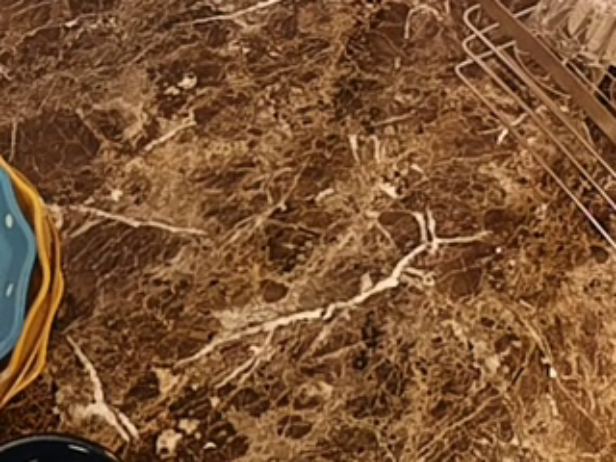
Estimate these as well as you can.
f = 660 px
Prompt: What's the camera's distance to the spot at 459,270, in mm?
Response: 432 mm.

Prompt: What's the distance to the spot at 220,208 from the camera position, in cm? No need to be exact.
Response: 42 cm.

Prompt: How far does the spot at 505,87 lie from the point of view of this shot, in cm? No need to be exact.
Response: 53 cm.

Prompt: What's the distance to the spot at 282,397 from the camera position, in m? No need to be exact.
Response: 0.37 m.

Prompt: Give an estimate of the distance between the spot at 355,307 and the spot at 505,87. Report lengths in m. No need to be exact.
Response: 0.25 m.

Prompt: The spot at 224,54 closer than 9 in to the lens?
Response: No.

